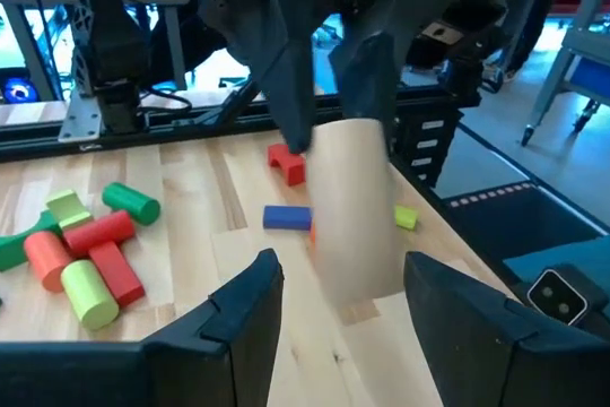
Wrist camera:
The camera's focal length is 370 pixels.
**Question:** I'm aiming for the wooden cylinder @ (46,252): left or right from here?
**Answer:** left

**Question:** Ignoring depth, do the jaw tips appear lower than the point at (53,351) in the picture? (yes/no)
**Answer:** no

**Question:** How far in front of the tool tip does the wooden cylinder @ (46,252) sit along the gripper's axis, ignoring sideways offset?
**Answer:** roughly 8.0 inches

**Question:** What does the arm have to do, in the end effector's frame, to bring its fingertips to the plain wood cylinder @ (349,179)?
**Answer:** right 0.1 inches, up 0.9 inches and forward 0.9 inches

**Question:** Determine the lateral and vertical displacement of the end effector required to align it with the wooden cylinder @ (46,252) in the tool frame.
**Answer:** left 10.0 inches and down 3.9 inches

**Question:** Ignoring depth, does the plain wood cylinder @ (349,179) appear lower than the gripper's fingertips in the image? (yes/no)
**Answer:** no

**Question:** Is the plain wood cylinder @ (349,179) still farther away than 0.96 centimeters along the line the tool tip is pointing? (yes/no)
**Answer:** yes

